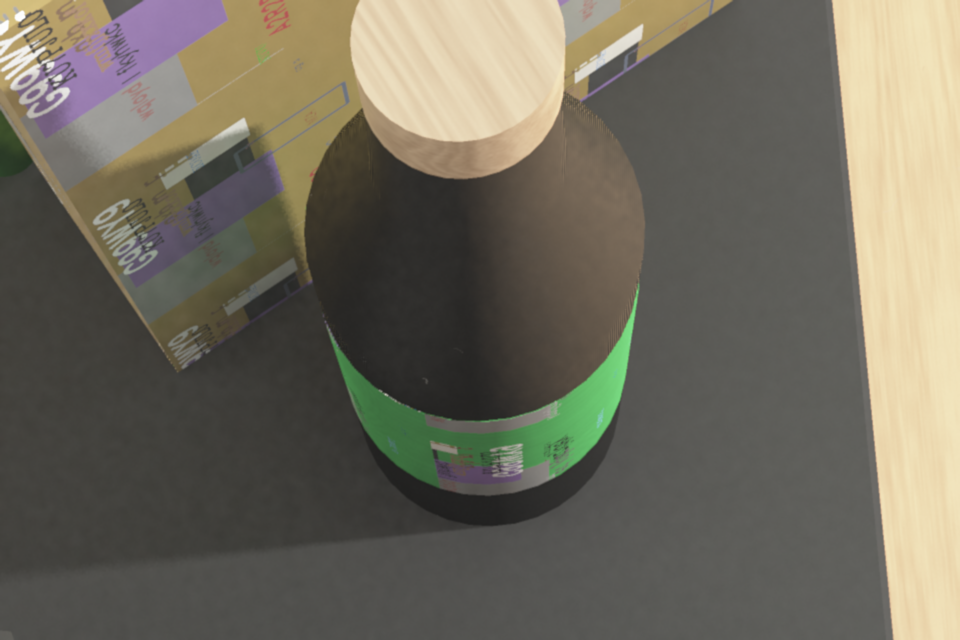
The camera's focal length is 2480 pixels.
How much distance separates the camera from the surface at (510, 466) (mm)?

495 millimetres

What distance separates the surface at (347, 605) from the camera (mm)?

559 millimetres

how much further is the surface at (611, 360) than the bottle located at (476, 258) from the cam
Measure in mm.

66 millimetres

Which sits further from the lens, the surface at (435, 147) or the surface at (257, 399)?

The surface at (257, 399)

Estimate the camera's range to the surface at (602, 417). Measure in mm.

507 millimetres

